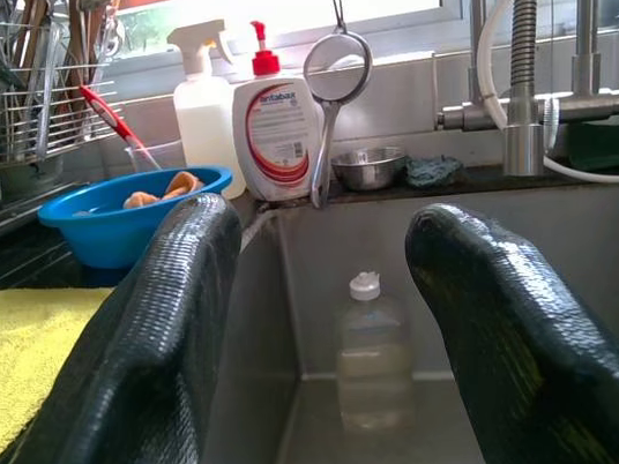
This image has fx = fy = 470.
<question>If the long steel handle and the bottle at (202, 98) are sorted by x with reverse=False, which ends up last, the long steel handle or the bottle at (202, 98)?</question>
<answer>The long steel handle</answer>
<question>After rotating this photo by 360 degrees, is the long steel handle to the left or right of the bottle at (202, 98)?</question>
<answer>Right</answer>
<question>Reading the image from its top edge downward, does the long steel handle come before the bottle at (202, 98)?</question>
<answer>No</answer>
